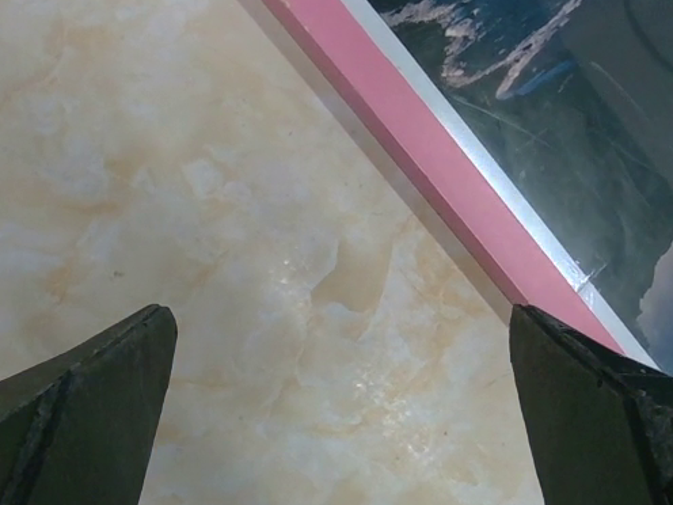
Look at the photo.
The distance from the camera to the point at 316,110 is 10 inches.
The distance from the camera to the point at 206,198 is 10 inches.
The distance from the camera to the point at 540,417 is 5 inches.
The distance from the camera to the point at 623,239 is 11 inches.
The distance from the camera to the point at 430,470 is 10 inches.
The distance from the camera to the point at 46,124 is 10 inches.
